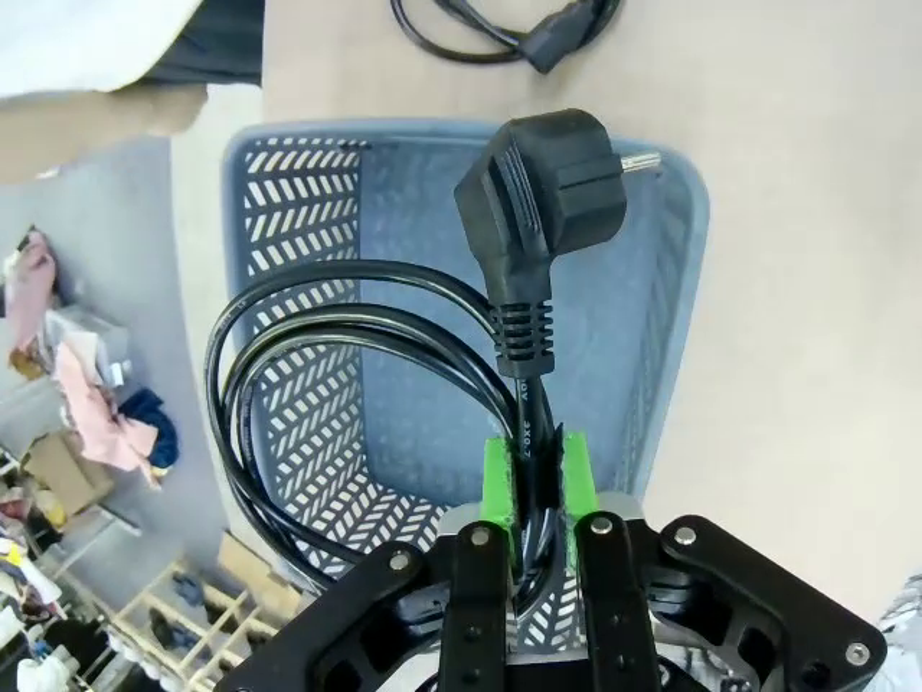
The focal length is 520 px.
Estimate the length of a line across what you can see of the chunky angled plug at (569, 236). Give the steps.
Physical span ≈ 3.8 cm
Opposite edges: (477, 260), (621, 223)
Span in the image = √((621 - 477)² + (260 - 223)²) = 149 px
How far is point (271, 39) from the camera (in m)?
0.324
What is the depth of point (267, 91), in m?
0.342
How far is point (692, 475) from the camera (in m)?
0.348
